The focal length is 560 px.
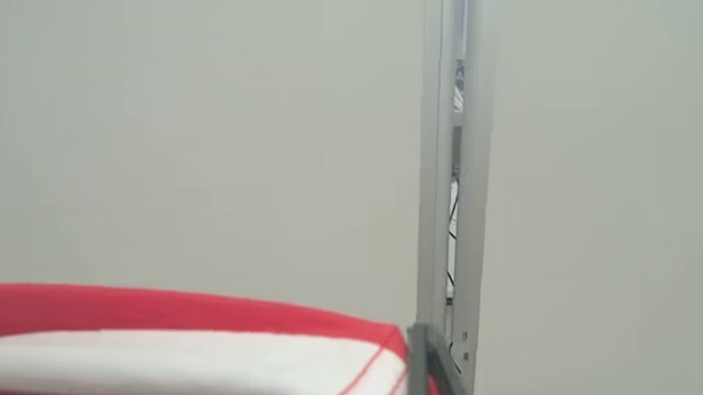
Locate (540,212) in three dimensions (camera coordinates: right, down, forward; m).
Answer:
(0.210, 0.017, 0.620)

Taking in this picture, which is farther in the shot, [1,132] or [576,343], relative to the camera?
[1,132]

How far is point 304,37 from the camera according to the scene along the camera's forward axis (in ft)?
2.26

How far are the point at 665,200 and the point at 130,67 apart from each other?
0.64 meters

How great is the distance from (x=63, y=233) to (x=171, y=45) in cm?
28.1

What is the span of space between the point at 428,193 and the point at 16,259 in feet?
1.83

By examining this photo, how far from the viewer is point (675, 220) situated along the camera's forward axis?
58.2 centimetres

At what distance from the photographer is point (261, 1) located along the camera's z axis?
27.58 inches

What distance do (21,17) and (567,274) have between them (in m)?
0.73

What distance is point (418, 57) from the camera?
0.66 meters

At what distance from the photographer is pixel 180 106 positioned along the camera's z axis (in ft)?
2.38

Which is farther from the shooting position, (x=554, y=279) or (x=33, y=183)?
(x=33, y=183)

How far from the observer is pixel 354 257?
2.212 ft

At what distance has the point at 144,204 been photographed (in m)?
0.74

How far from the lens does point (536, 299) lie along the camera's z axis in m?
0.62

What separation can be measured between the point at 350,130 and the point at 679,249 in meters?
0.39

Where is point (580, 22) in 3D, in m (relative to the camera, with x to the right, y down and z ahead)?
(0.240, -0.182, 0.612)

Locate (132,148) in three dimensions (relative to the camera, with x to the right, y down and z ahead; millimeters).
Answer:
(-270, -56, 740)

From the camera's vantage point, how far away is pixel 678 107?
0.58 meters

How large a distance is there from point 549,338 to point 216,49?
51.6cm

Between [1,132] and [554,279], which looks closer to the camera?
[554,279]

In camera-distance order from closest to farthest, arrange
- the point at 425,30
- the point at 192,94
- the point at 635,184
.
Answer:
the point at 635,184, the point at 425,30, the point at 192,94

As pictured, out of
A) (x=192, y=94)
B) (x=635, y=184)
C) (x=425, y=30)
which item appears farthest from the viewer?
(x=192, y=94)
